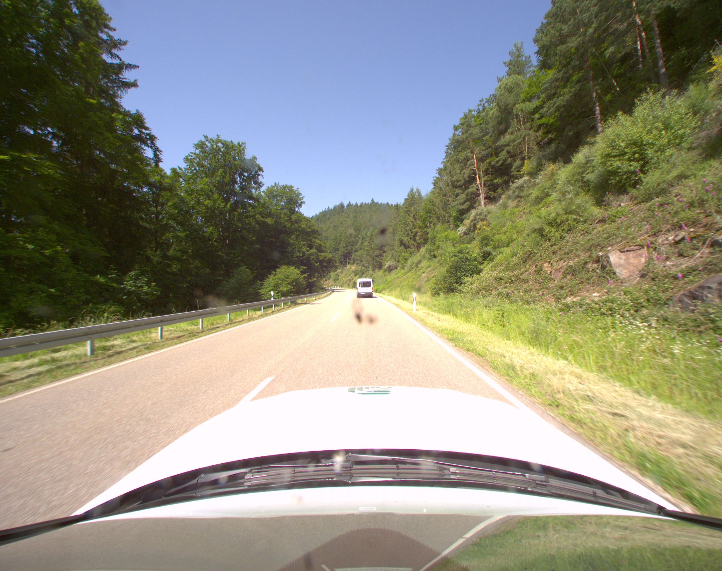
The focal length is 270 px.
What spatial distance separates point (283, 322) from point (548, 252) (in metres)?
13.7

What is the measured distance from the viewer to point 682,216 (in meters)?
8.79

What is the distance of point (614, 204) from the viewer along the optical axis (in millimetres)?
12906

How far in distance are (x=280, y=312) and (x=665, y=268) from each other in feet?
55.4

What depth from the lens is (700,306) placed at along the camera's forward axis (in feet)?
19.5

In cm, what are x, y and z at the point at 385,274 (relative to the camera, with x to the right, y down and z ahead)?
(582, -279, 7877)

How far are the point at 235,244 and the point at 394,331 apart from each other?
142 ft

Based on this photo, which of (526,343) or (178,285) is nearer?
(526,343)

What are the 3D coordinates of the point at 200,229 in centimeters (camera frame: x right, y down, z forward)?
(-2386, -783, 3907)

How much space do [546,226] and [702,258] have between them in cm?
774

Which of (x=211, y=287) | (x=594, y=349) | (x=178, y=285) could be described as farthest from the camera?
(x=211, y=287)

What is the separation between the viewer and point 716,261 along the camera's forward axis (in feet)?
22.1

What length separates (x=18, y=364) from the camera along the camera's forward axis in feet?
18.1

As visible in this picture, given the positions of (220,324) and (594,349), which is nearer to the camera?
(594,349)

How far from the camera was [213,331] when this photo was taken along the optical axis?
385 inches

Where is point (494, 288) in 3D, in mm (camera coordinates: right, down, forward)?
(7313, 241, 15364)

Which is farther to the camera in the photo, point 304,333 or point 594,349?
point 304,333

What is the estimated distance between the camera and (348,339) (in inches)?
308

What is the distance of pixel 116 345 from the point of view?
7016 mm

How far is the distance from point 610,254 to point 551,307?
292cm

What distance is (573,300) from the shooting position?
9.68 m

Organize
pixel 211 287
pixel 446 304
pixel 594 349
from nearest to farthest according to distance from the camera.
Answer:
pixel 594 349 → pixel 446 304 → pixel 211 287

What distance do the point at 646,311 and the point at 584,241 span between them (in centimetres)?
660
